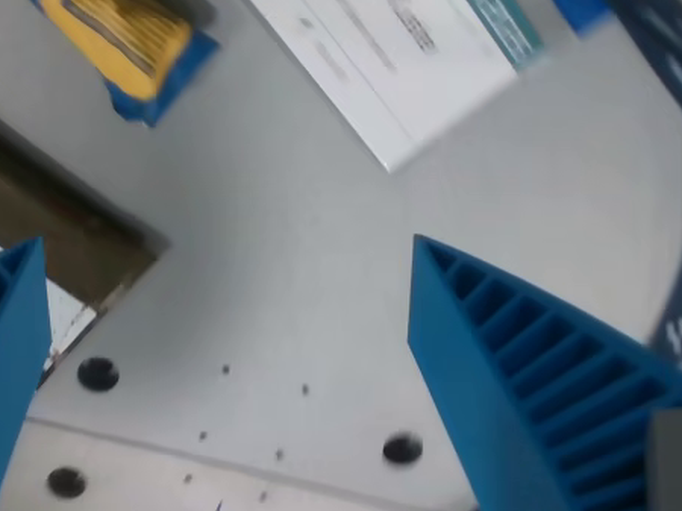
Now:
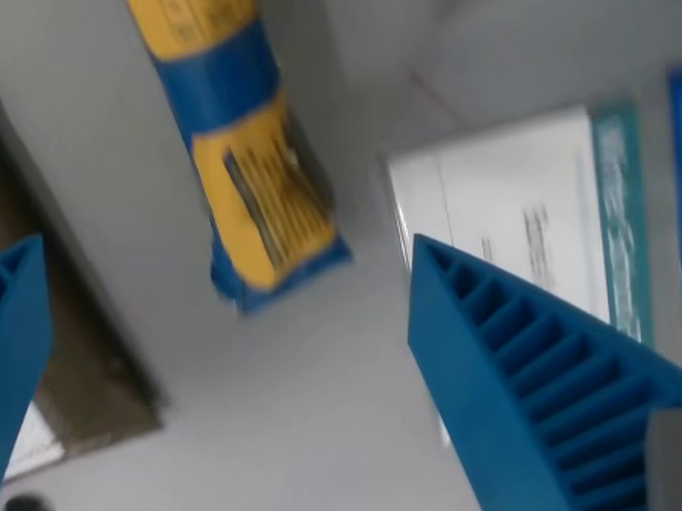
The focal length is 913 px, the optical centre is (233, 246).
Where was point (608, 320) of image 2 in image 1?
[467, 5]
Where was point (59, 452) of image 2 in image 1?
[93, 314]
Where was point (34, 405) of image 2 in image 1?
[51, 279]
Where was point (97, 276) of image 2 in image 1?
[48, 156]
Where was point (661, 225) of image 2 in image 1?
out of view
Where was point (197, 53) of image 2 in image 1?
out of view
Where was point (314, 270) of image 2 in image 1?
[189, 67]
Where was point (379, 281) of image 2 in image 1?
[263, 60]
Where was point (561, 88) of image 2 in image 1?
out of view
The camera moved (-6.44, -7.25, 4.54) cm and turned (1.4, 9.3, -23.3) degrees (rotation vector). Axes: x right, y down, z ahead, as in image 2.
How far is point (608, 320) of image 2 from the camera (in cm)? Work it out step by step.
Match in image 1: (467, 5)
Lens distortion: small
Without the rotation = (467, 5) rotated by (-1.4, -9.3, 23.3) degrees = (385, 115)
Parallax in x = 385 − 608 = -223 px
Pixels from centre = 385 − 233 = 152 px
Depth = (focal length × move right − pixels from centre × move ahead) / parallax = (913 × (-6.44) − 152 × 4.54) / (-223) = (-5879.72 − 690.08) / (-223) = -6569.8 / (-223) = 29.5 cm
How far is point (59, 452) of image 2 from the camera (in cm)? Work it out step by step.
Match in image 1: (93, 314)
Lens distortion: small
Without the rotation = (93, 314) rotated by (-1.4, -9.3, 23.3) degrees = (-81, 245)
Parallax in y = 245 − 452 = -207 px
Pixels from centre = 245 − 246 = -1 px
Depth = (focal length × move down − pixels from centre × move ahead) / parallax = (913 × (-7.25) − (-1) × 4.54) / (-207) = (-6619.25 − (-4.54)) / (-207) = -6614.71 / (-207) = 32.0 cm
